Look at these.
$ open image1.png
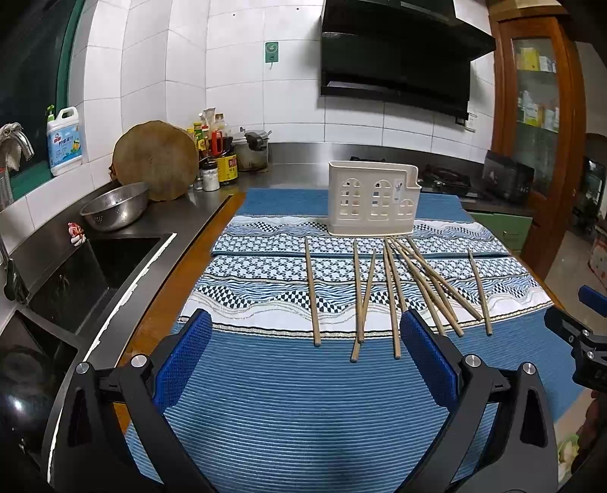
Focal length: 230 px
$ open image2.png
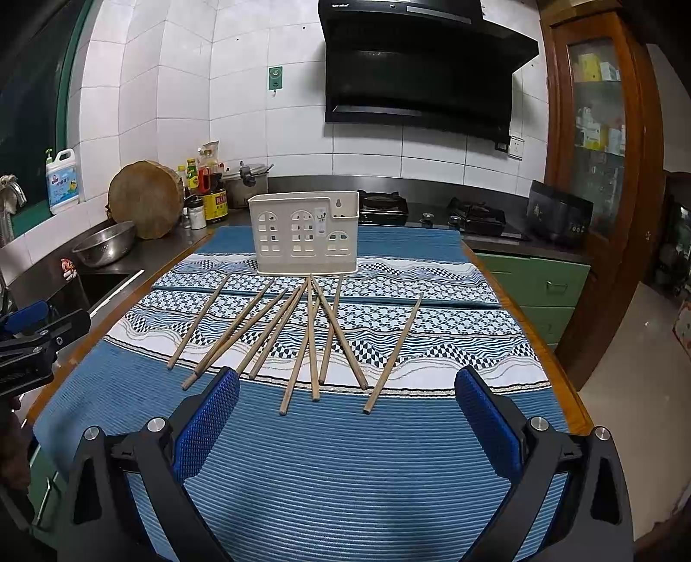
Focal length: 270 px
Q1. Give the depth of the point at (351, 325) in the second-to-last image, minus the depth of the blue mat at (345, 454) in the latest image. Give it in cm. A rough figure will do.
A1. 7 cm.

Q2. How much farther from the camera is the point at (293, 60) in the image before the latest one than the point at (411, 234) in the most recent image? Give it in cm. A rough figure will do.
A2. 30 cm.

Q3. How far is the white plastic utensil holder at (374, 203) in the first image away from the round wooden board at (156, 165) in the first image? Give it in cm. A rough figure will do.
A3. Around 73 cm.

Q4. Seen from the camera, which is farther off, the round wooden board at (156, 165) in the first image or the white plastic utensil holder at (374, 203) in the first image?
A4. The round wooden board.

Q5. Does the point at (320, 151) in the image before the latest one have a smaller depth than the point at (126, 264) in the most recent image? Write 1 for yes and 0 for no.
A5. 0

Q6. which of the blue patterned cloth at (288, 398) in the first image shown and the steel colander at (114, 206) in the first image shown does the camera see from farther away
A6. The steel colander.

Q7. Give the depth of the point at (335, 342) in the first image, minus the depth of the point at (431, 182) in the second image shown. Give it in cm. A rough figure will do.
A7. -90 cm.

